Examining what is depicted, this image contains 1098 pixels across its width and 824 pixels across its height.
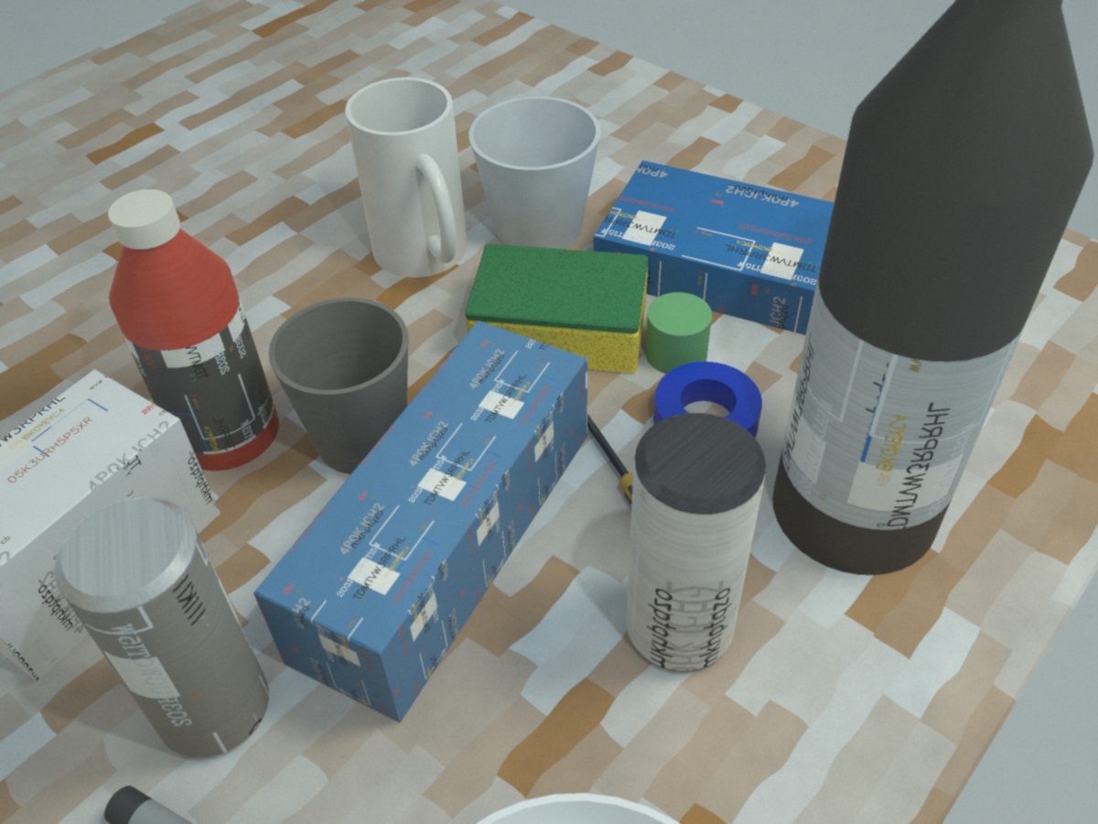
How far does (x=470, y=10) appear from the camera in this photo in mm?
961

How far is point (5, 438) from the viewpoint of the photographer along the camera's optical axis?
511 mm

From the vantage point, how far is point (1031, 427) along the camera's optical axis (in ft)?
1.974

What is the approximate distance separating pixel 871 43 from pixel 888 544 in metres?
2.245

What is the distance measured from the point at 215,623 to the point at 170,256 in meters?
0.187

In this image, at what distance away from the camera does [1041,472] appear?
1.899 feet

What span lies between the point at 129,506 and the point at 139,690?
8.1 cm

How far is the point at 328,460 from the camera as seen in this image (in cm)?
58.7

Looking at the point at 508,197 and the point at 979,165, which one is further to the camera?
the point at 508,197

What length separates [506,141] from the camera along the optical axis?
720mm

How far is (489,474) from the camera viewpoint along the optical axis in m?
0.505

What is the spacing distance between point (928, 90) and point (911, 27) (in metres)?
2.412

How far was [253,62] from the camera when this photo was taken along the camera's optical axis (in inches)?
35.73

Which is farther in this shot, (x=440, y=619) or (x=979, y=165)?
(x=440, y=619)

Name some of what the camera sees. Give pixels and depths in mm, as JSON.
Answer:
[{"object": "box", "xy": [427, 519], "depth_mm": 488}]

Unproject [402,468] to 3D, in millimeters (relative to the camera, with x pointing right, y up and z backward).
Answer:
(-72, -27, -509)

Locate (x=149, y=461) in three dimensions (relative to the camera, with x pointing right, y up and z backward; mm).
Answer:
(-196, -24, -512)

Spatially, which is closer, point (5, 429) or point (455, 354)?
point (455, 354)
